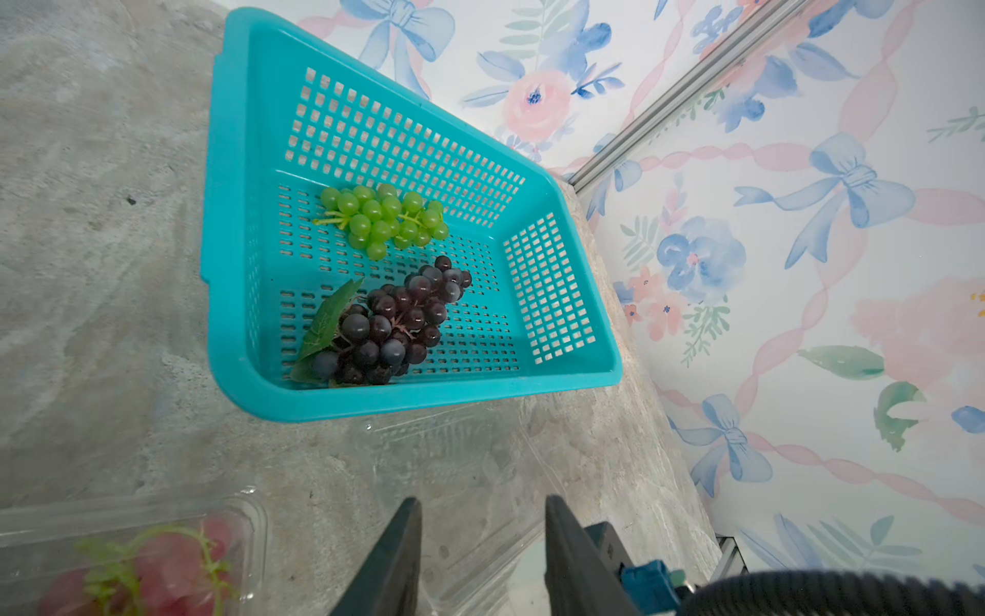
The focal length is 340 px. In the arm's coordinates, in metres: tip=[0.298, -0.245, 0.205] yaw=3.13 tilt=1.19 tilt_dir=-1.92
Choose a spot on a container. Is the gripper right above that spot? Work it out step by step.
Container: pixel (87, 557)
Spot straight below the gripper: (296, 541)
Offset right in the image ≈ -0.093 m
Offset up in the image ≈ -0.008 m
Image right, in the arm's axes = (cos(yaw), sin(yaw)) = (cos(3.13), sin(3.13)) = (-1.000, 0.012)
Image up, in the arm's axes = (-sin(yaw), cos(yaw)) = (-0.012, -1.000)
Move = offset right × image right + offset up × image up = -0.093 × (-1.000, 0.012) + (-0.008) × (-0.012, -1.000) = (0.093, 0.007) m
Target = tip + move = (0.298, -0.245) + (0.093, 0.007) = (0.391, -0.238) m
Length of the move = √(0.093² + 0.007²) = 0.093 m
Lined up (within 0.02 m)? 0.093 ≥ 0.02, so no
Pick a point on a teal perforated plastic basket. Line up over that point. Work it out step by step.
Teal perforated plastic basket: pixel (313, 122)
Spot straight below the gripper: (296, 541)
Offset right in the image ≈ -0.082 m (measured in the arm's xy plane; from this camera angle, the point appears right of the landing spot)
Offset up in the image ≈ 0.276 m
Image right, in the arm's axes = (cos(yaw), sin(yaw)) = (cos(3.13), sin(3.13)) = (-1.000, 0.012)
Image up, in the arm's axes = (-sin(yaw), cos(yaw)) = (-0.012, -1.000)
Move = offset right × image right + offset up × image up = -0.082 × (-1.000, 0.012) + 0.276 × (-0.012, -1.000) = (0.079, -0.277) m
Target = tip + move = (0.298, -0.245) + (0.079, -0.277) = (0.377, -0.522) m
Length of the move = √(0.079² + (-0.277)²) = 0.288 m
Lined up before moving (within 0.02 m)? 0.288 ≥ 0.02, so no
